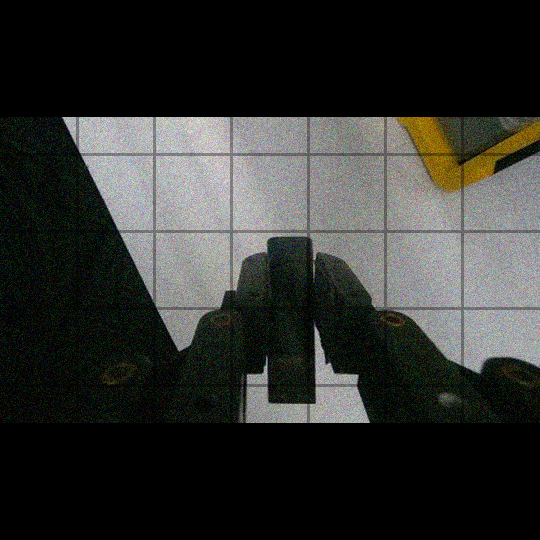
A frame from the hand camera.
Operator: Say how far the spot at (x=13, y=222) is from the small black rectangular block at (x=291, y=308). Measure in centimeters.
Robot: 37.2 cm
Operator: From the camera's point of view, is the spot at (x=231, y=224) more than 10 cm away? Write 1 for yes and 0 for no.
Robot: 1
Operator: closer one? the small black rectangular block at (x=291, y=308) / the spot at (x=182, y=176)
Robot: the small black rectangular block at (x=291, y=308)
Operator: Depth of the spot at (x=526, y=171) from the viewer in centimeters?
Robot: 25.3 cm
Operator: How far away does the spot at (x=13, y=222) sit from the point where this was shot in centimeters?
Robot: 31.0 cm
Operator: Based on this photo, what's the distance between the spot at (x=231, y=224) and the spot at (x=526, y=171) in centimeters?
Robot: 27.8 cm
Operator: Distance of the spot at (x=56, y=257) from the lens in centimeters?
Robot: 33.3 cm
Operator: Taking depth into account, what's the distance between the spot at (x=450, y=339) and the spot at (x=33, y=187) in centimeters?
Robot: 49.6 cm
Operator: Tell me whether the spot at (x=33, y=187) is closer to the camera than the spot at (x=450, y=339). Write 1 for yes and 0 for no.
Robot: 0
